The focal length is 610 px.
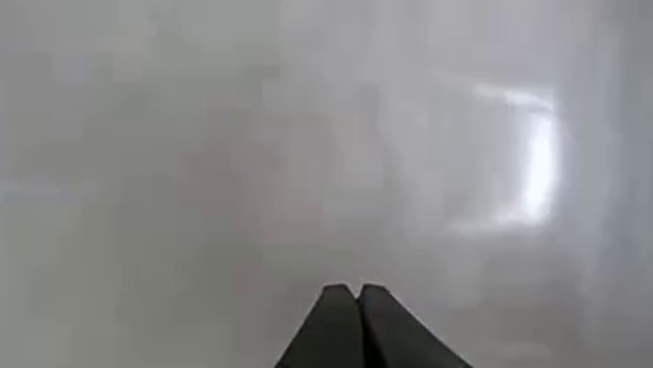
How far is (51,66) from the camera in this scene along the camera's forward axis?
147 mm

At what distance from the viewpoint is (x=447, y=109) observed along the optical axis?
14.5cm

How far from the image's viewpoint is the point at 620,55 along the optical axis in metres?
0.145

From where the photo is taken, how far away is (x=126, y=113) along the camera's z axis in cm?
14.6

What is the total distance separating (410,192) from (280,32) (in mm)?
49

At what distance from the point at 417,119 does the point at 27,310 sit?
0.106m

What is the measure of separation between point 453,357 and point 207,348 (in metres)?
0.082

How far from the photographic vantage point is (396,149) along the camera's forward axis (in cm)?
14.5

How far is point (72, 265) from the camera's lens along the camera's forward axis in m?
0.145

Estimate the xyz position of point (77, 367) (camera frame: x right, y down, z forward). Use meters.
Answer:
(-0.061, 0.045, 0.143)

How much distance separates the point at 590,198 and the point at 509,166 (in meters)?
0.020

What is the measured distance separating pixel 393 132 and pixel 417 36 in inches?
0.92

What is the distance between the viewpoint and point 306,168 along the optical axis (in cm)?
14.5

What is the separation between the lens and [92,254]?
14.5 centimetres

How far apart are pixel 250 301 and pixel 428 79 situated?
67 millimetres

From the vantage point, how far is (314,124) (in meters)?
0.146

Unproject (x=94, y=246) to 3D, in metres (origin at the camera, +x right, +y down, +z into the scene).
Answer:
(-0.057, 0.015, 0.145)

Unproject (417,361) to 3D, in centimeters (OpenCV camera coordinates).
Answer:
(1.1, 2.2, 7.5)
